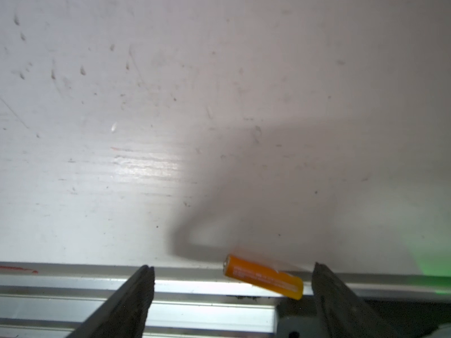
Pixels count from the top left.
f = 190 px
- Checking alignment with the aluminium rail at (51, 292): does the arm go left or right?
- left
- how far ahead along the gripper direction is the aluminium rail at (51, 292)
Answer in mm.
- 16 mm
